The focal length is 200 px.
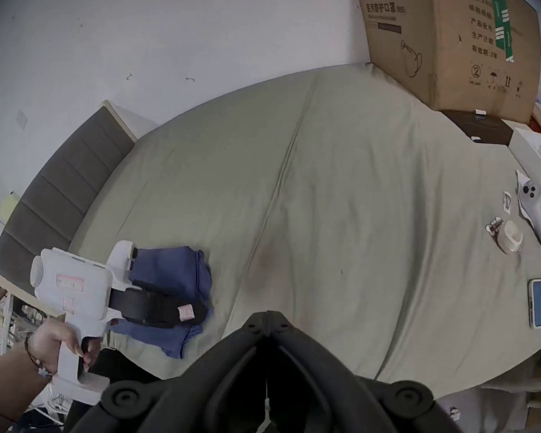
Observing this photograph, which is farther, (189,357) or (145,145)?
(145,145)

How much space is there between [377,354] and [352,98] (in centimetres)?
63.4

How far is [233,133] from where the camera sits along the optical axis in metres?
0.590

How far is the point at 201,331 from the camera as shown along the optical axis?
0.253 metres

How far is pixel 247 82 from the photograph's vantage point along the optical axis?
92.9 centimetres

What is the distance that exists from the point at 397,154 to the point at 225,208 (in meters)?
0.354

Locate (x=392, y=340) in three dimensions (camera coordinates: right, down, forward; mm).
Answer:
(141, 139, 179)

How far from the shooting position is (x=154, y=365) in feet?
0.783

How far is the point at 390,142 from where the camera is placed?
1.198 feet

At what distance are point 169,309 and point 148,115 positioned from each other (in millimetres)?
1319

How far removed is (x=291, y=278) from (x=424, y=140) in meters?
0.400

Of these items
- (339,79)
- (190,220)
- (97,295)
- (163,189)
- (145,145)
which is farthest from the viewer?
(145,145)

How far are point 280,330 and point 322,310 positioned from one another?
0.169 meters

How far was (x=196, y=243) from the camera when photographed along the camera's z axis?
362 mm

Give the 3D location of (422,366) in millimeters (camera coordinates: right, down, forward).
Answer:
(175, 165, 145)

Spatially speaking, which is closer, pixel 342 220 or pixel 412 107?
pixel 342 220

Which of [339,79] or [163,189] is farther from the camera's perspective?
[339,79]

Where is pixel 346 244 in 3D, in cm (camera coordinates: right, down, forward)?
(10.5, 3.8, 26.9)

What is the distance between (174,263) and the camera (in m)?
0.297

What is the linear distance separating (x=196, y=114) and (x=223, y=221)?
31.52 inches

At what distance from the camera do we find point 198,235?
0.371 meters

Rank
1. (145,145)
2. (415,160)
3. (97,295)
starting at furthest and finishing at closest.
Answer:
(145,145)
(415,160)
(97,295)

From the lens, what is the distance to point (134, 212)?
1.727 ft
